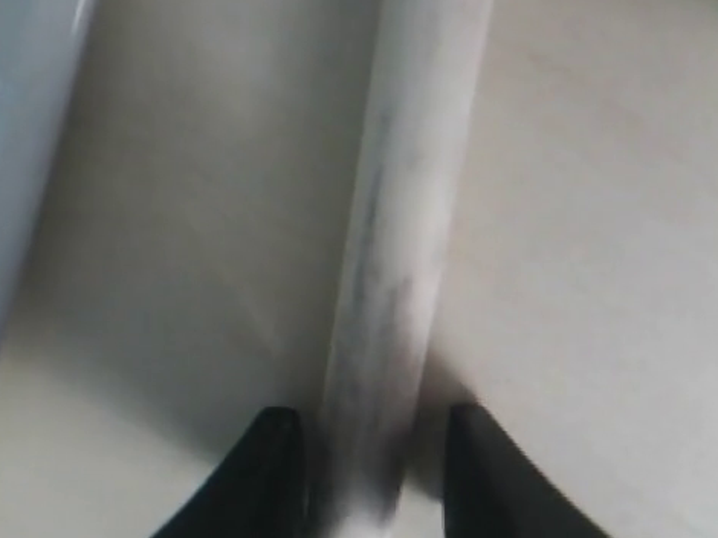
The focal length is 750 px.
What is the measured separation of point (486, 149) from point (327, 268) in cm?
3.0

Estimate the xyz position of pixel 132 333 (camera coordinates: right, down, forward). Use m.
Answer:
(-0.036, 0.010, 0.121)

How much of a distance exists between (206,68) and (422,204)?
37 millimetres

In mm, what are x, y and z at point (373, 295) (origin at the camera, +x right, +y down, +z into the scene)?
(2, 4, 105)

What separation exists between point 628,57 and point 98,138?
3.01 inches

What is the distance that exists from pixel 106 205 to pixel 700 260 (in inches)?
3.49

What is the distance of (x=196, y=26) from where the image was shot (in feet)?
0.347

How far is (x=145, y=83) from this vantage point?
109mm

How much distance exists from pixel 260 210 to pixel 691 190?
6.2 centimetres

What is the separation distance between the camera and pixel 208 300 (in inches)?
4.65

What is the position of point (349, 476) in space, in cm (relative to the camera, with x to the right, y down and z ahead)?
(-0.1, 3.1, 11.3)

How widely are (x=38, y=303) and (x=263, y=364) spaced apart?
3.7cm

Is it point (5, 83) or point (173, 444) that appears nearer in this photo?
point (5, 83)

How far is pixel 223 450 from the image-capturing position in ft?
0.414

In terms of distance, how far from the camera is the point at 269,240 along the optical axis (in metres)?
0.114

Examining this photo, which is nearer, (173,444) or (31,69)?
(31,69)

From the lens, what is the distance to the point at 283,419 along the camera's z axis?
4.33 inches

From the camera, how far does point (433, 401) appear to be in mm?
120

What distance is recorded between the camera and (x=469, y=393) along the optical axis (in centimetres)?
11.9

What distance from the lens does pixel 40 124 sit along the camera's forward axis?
0.109 m

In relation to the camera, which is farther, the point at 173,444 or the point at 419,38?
the point at 173,444
